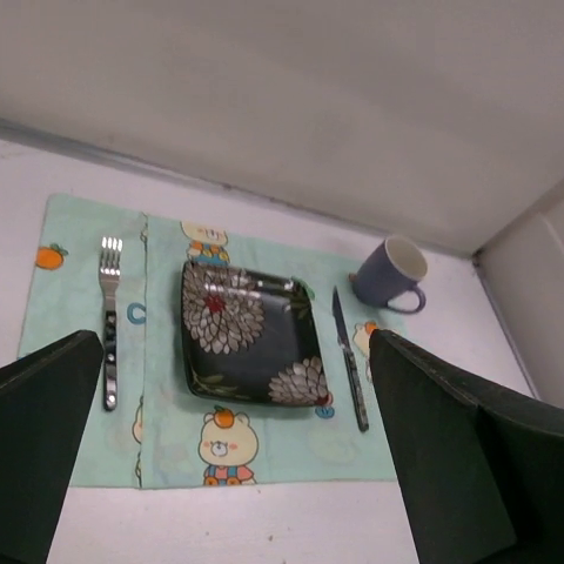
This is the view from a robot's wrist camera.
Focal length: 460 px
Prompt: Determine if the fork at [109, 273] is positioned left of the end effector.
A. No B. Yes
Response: B. Yes

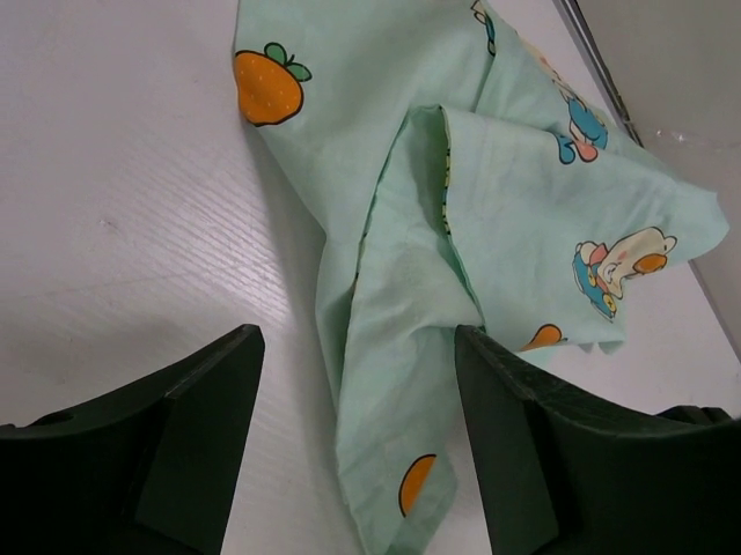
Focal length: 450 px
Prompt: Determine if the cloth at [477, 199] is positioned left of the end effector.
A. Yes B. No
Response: B. No

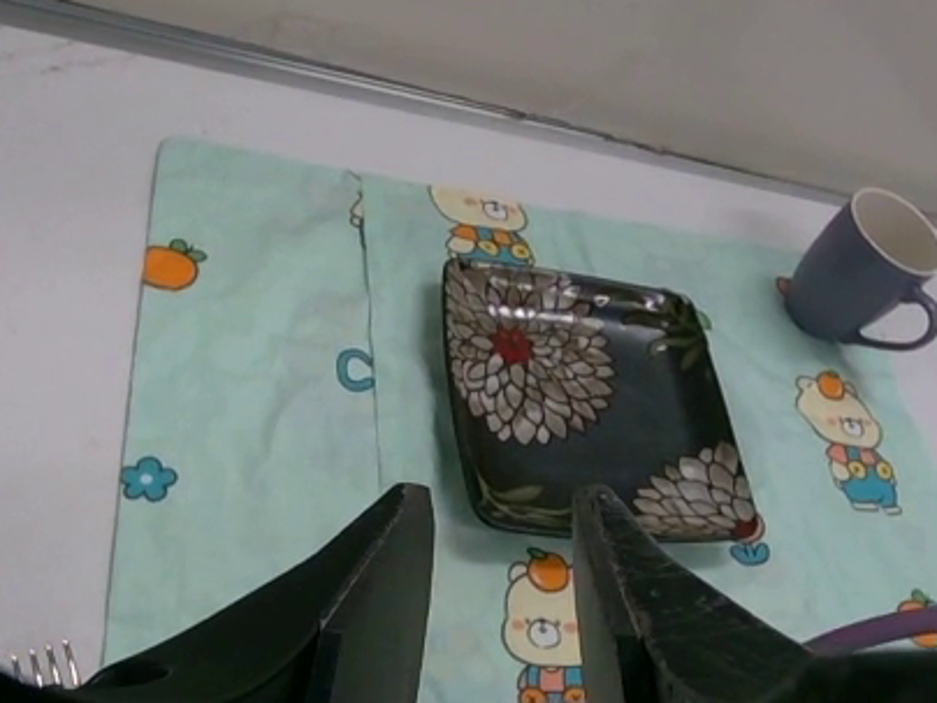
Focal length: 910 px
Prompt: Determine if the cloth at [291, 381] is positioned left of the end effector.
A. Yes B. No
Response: A. Yes

